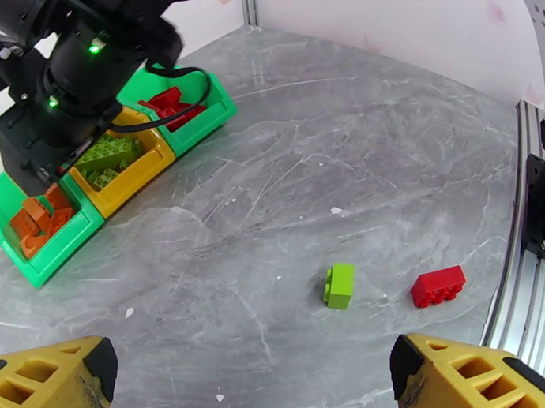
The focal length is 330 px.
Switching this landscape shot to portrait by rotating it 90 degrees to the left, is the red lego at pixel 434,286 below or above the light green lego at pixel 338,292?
Above
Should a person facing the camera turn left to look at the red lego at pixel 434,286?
Yes
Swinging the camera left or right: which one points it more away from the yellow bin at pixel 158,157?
Right
